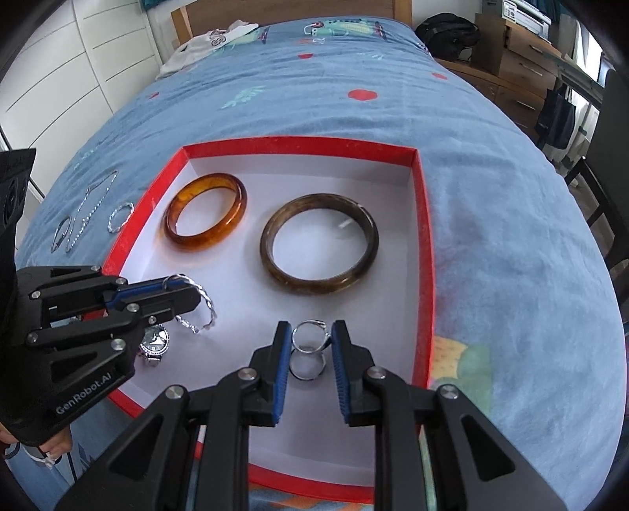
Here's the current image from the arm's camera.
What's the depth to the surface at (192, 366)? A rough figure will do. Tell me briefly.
Estimated at 12 cm.
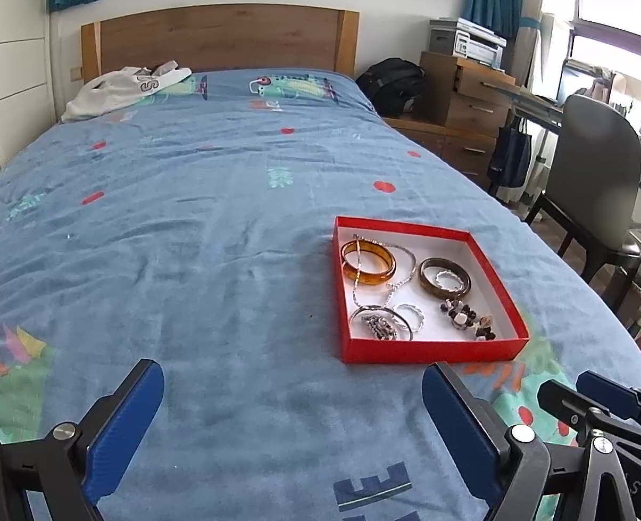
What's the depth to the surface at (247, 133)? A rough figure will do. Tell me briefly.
Estimated at 81 cm.
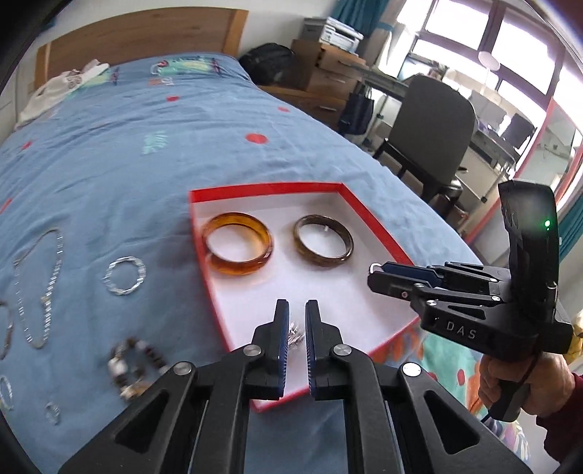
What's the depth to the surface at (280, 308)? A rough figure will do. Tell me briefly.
Estimated at 11 cm.
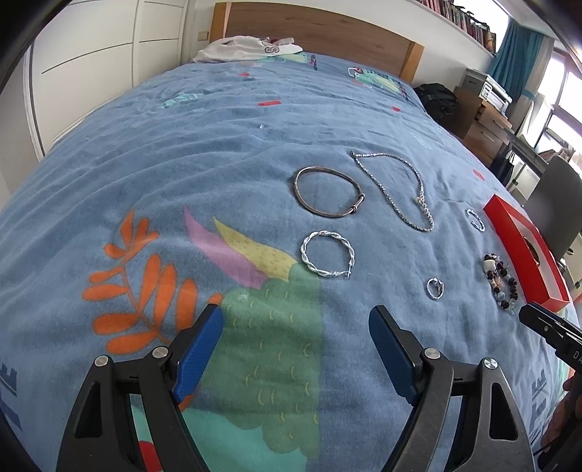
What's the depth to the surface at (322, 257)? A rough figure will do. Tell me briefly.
Estimated at 16 cm.
